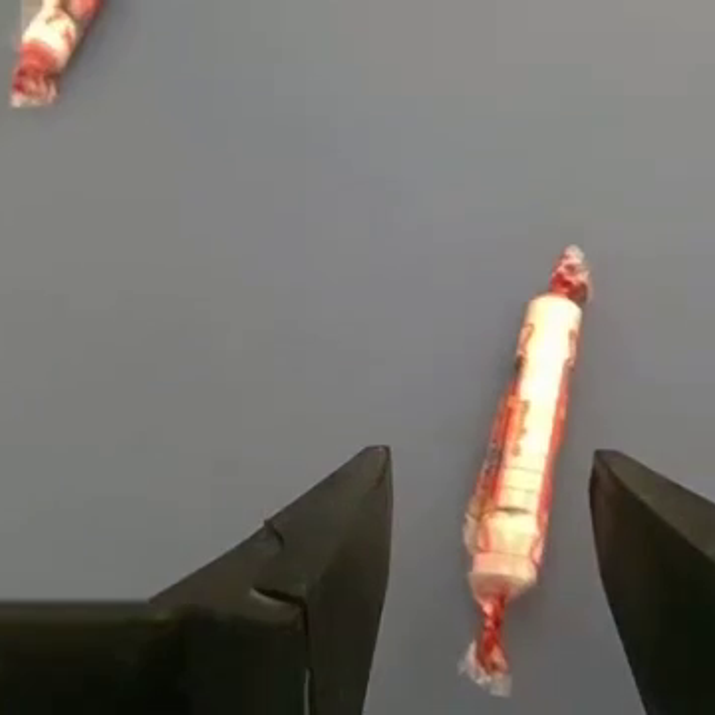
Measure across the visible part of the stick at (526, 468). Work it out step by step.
Real size ≈ 1.5 cm
Edge pixels: (482, 461), (553, 473)
Size in pixels = √((553 − 482)² + (473 − 461)²) = 72 px
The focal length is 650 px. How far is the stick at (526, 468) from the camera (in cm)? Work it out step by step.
Distance = focal length × real size / size in pixels = 650 × 1.5 / 72 = 13.5 cm
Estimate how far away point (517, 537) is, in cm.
12.3
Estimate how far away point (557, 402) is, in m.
0.136
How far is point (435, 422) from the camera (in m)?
0.144
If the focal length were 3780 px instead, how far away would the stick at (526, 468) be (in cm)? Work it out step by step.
Distance = focal length × real size / size in pixels = 3780 × 1.5 / 72 = 78.8 cm
